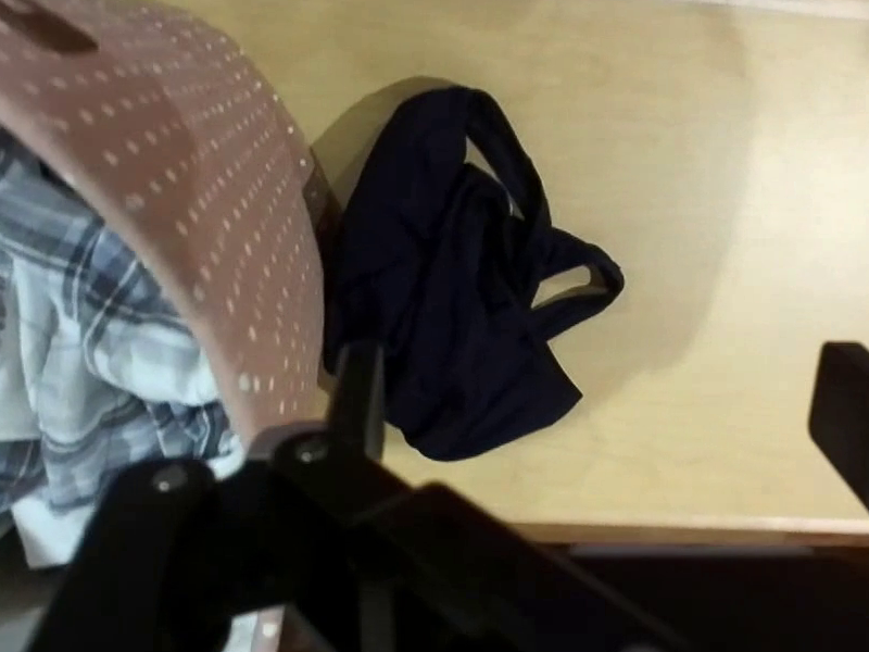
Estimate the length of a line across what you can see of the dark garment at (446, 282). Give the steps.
Actual size ≈ 25.4 cm
Opposite edges: (364, 171), (551, 422)
Apparent size = sqrt((551 - 364)^2 + (422 - 171)^2) = 313 px
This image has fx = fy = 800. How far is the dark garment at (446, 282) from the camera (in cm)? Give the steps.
Depth = focal length * actual size / apparent size = 800 * 25.4 / 313 = 64.9 cm
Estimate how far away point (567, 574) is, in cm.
8.3
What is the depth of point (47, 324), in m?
0.365
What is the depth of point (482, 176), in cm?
63.9
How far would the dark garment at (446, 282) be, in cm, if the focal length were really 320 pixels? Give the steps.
Depth = focal length * actual size / apparent size = 320 * 25.4 / 313 = 26.0 cm
